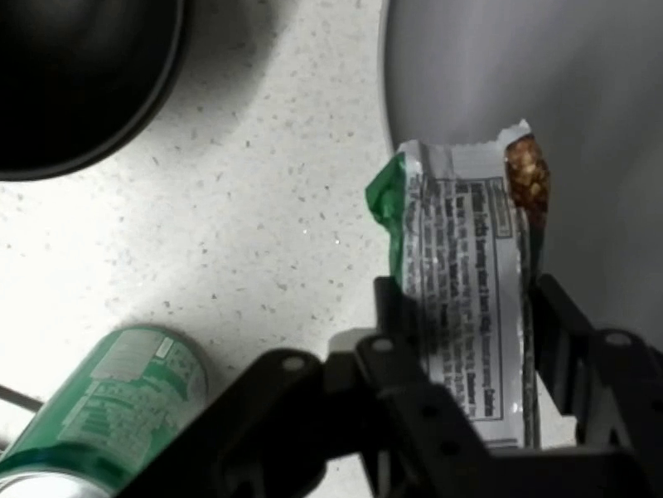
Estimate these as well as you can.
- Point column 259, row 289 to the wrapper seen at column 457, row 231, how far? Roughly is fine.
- 14 cm or so.
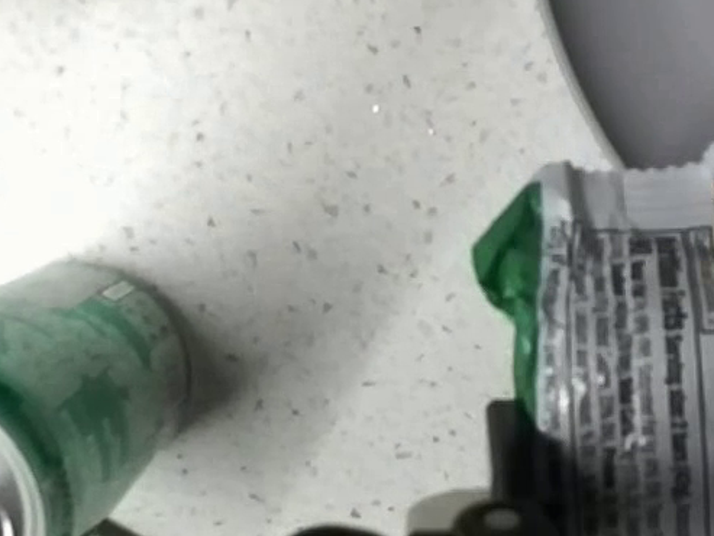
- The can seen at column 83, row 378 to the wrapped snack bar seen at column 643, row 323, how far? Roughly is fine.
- 11 cm or so.
